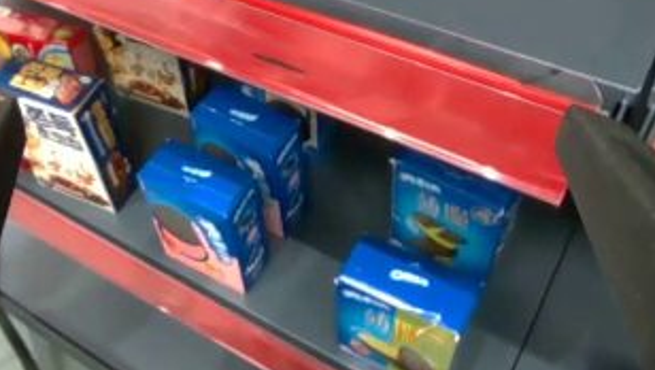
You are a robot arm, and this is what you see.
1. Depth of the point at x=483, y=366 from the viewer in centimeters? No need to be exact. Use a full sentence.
The distance from the camera to the point at x=483, y=366 is 63 centimetres.
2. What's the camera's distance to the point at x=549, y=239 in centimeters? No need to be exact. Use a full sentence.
Judging by eye, the point at x=549, y=239 is 70 centimetres from the camera.
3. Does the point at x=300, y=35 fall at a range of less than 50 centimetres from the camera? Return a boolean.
true
